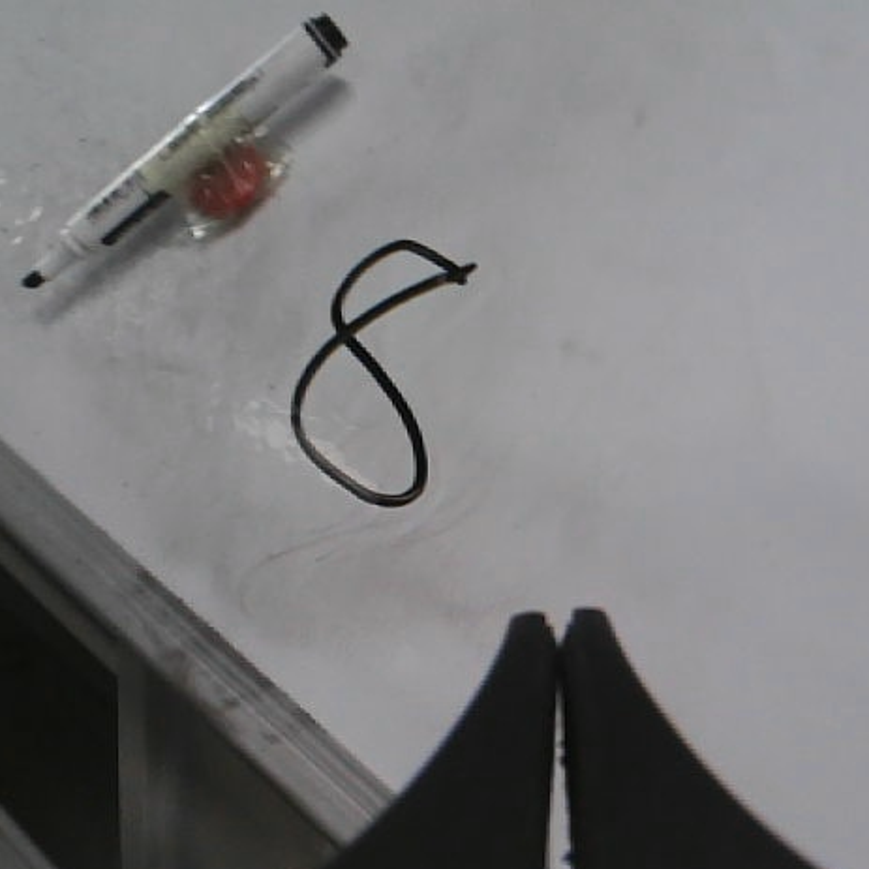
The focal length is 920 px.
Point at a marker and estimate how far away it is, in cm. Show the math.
Position in the image: (228, 117)
Edges: (165, 137), (193, 171)
Apparent size = √((193 − 165)² + (171 − 137)²) = 44 px
Physical size ≈ 1.4 cm
Depth = focal length × physical size / apparent size = 920 × 1.4 / 44 = 29.3 cm
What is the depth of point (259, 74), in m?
0.309
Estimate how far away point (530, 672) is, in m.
0.094
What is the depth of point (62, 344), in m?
0.329
